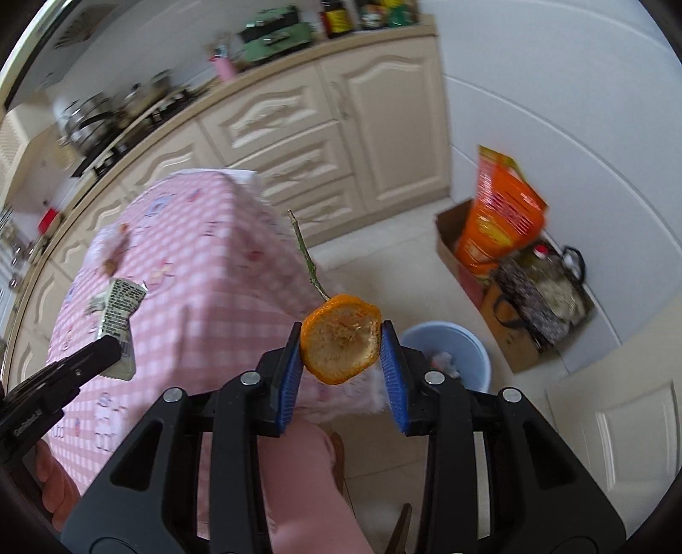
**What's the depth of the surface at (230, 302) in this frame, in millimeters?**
Approximately 205 millimeters

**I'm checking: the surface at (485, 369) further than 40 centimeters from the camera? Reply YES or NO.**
YES

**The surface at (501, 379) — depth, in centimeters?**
Approximately 65.7 centimeters

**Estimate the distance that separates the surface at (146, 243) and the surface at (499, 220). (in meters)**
Approximately 0.829 meters

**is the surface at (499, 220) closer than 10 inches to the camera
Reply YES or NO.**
NO

